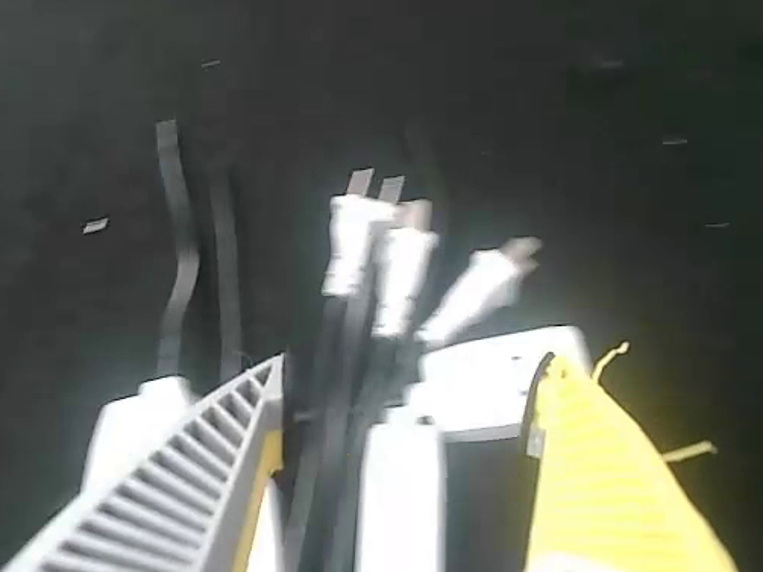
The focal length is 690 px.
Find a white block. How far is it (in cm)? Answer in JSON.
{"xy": [401, 502], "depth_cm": 20.2}
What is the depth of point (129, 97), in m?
0.338
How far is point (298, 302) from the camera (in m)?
0.263
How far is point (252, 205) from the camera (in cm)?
29.0
